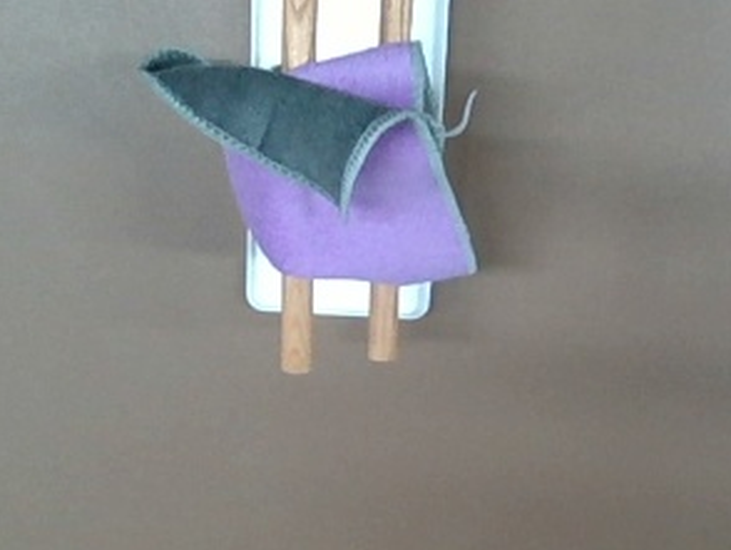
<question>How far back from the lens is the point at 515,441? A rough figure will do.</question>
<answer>I'd say 58 cm.</answer>
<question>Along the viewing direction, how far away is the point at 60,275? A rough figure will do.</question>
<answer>Somewhere near 58 cm.</answer>
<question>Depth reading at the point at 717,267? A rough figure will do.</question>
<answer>Looks like 56 cm.</answer>
